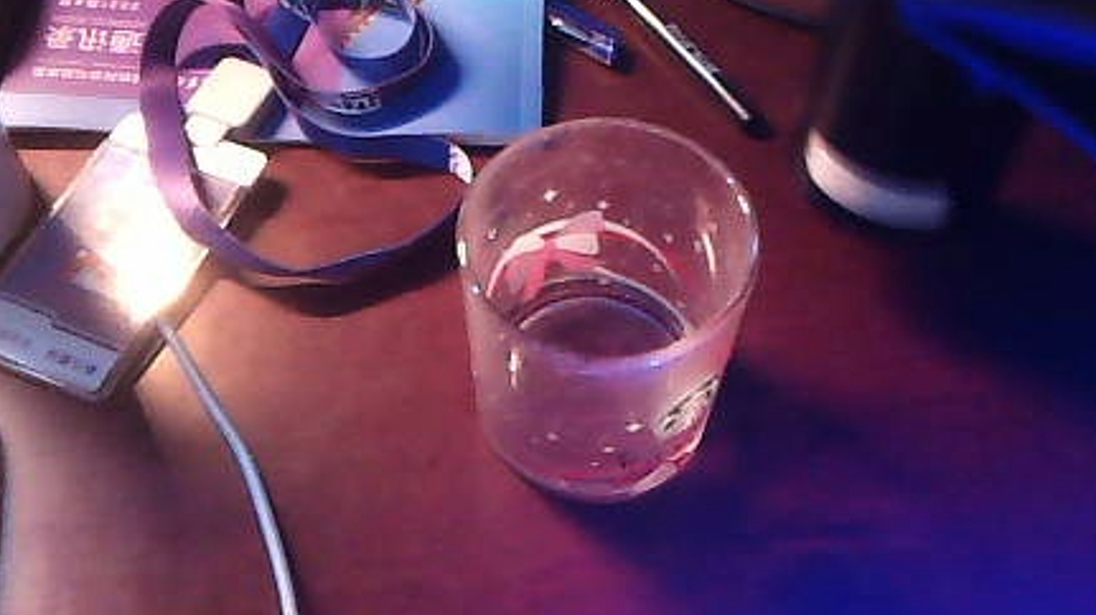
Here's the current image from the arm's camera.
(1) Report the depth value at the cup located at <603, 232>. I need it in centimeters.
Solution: The camera is 35.4 cm from the cup located at <603, 232>.
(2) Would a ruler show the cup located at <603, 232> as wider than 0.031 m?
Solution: yes
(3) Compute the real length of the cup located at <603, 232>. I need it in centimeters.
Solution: That's around 11.2 cm.
